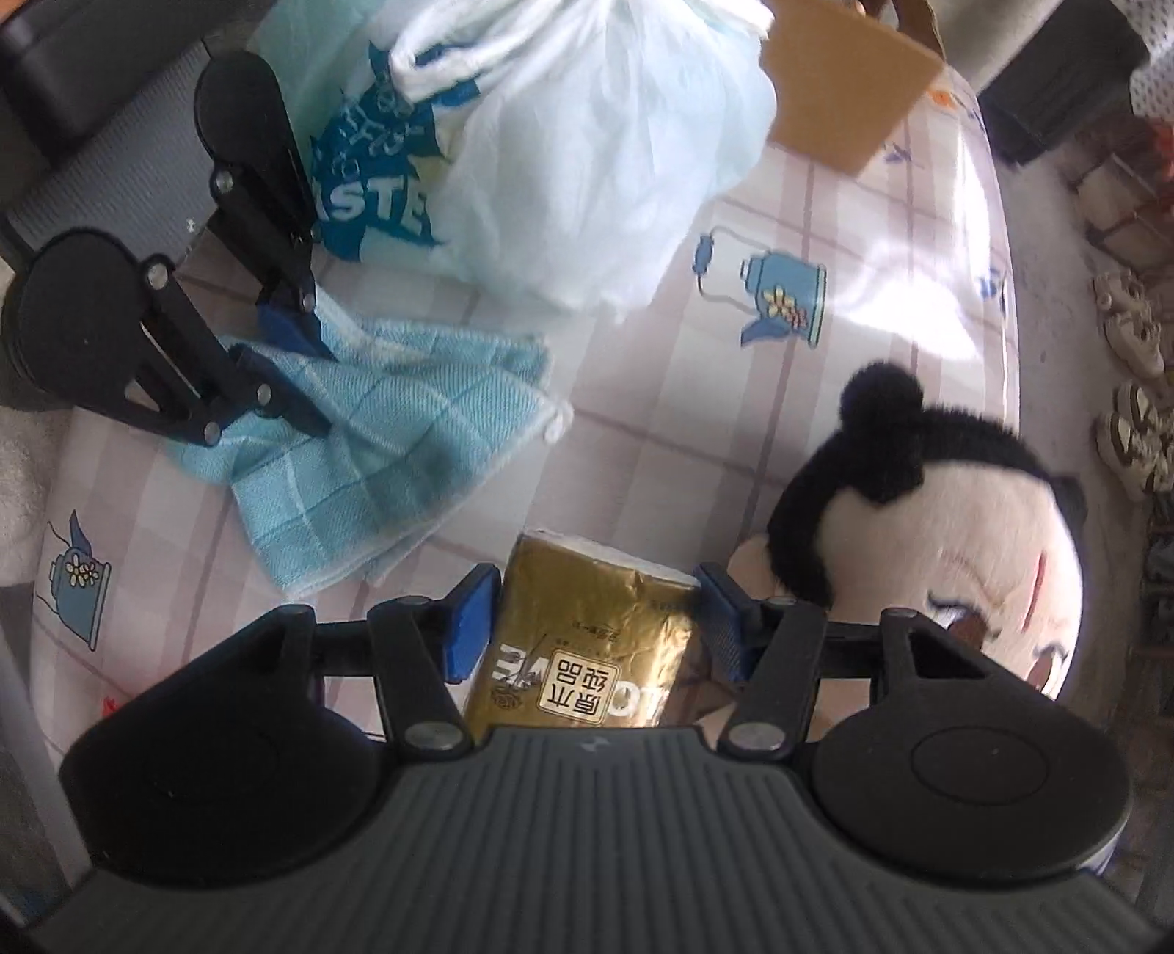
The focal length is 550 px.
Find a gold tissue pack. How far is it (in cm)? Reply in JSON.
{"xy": [593, 630], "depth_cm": 13.0}
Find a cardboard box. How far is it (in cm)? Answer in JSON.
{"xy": [886, 67], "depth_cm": 20.6}
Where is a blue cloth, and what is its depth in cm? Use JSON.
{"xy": [430, 409], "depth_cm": 22.0}
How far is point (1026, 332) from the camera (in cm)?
75.8
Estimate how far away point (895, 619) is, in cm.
9.3
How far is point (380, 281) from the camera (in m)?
0.25
